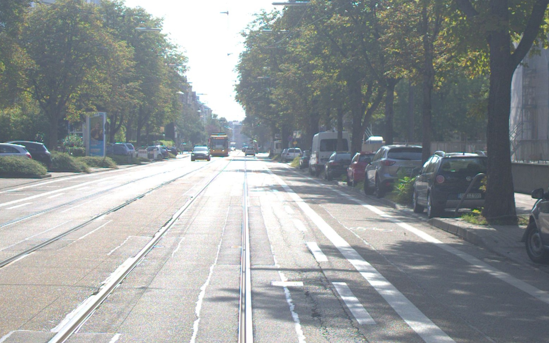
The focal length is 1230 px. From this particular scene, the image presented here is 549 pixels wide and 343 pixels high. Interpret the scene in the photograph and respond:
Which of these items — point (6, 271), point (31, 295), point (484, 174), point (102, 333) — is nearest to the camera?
point (102, 333)

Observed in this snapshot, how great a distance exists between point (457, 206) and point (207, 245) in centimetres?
1017

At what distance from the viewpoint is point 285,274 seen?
49.1 feet

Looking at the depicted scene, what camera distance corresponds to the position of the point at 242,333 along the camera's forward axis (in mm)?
10124

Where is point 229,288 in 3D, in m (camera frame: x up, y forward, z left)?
(-1.25, 13.25, 0.48)

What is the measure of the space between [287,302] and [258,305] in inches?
16.6

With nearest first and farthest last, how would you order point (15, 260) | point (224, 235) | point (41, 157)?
point (15, 260)
point (224, 235)
point (41, 157)

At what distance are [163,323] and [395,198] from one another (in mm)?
25485

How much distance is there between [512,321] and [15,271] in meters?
6.26

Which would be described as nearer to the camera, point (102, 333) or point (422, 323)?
point (102, 333)

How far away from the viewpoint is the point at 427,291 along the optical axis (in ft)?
45.1

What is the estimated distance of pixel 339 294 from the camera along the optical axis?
1293 centimetres

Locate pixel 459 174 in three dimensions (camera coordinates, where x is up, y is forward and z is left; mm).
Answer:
(-71, 27678, -4162)

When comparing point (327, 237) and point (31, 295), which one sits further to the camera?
point (327, 237)

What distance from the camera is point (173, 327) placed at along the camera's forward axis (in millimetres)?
10416

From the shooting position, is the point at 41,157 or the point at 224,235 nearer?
the point at 224,235

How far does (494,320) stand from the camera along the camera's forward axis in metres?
11.5

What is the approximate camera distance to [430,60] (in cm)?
3540

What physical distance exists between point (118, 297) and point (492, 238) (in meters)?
9.94

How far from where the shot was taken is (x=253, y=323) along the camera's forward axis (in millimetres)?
10808

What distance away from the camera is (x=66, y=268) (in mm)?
15248

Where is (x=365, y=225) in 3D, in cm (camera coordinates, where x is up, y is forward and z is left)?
(-108, 2495, -184)

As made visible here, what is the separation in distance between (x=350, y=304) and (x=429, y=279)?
10.2 feet
